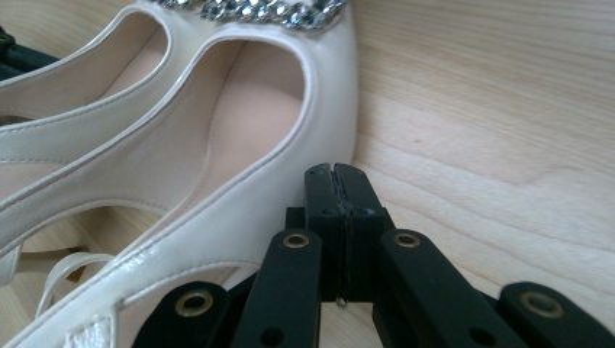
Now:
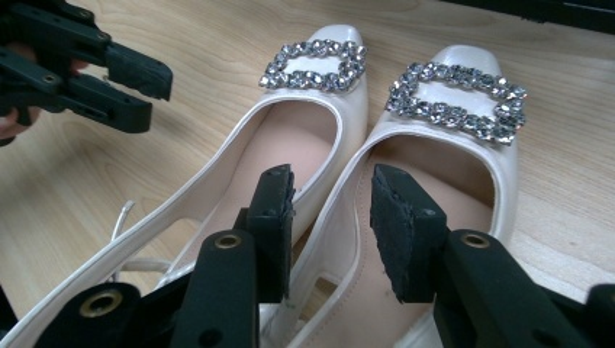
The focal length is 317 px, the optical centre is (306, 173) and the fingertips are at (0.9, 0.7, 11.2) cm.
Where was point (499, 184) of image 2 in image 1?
[307, 75]
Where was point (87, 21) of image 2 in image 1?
out of view
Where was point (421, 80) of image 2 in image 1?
out of view
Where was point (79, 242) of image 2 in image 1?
out of view
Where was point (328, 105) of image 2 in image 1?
[160, 22]
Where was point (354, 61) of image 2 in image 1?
out of view
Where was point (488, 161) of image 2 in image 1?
[296, 51]
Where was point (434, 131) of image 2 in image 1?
[245, 29]
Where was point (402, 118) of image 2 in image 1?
[217, 24]
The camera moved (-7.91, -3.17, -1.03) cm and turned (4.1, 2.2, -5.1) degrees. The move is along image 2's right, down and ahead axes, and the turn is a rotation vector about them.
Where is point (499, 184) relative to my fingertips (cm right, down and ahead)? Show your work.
Same point in image 1: (307, 75)
Lens distortion: small
Without the rotation = (307, 75) rotated by (-4.1, -2.2, 5.1) degrees = (302, 99)
Parallax in x = 302 - 499 = -197 px
Pixels from centre = 302 - 306 = -4 px
Depth = (focal length · move right - pixels from centre · move ahead) / parallax = (317 · (-7.91) - (-4) · (-1.03)) / (-197) = (-2507.47 - 4.12) / (-197) = -2511.59 / (-197) = 12.7 cm
Right of the camera = (x - centre x) · depth / focal length = (499 - 306) · 12.7 / 317 = 7.7 cm
Down from the camera = (y - centre y) · depth / focal length = (184 - 173) · 12.7 / 317 = 0.4 cm
Offset = (right, down, depth) - fingertips = (7.7, 0.4, 12.7) - (0.9, 0.7, 11.2) = (6.8, -0.3, 1.5) cm
Between the fingers? no
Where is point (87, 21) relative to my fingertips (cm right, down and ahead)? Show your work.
Same point in image 1: out of view, so can't triangulate
Depth ≈ 20.1 cm
Right of the camera ≈ -14.1 cm
Down from the camera ≈ -9.8 cm
Offset = (right, down, depth) - fingertips = (-14.1, -9.8, 20.1) - (0.9, 0.7, 11.2) = (-15.0, -10.5, 8.9) cm
Between the fingers? no
